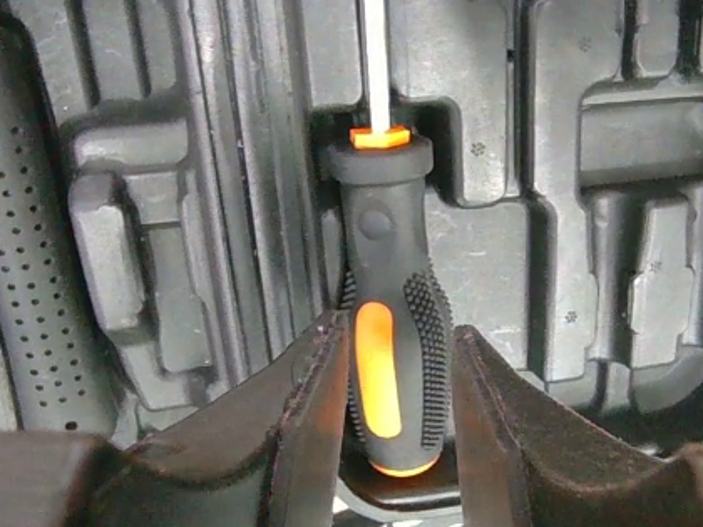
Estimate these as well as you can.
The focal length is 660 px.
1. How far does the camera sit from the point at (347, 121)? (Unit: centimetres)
15.8 centimetres
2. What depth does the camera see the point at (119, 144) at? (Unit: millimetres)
157 millimetres
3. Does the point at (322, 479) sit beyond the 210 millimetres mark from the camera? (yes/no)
no
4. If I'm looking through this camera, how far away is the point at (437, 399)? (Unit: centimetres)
17.3 centimetres
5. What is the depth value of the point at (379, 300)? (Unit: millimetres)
163 millimetres
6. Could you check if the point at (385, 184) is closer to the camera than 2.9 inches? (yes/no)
no
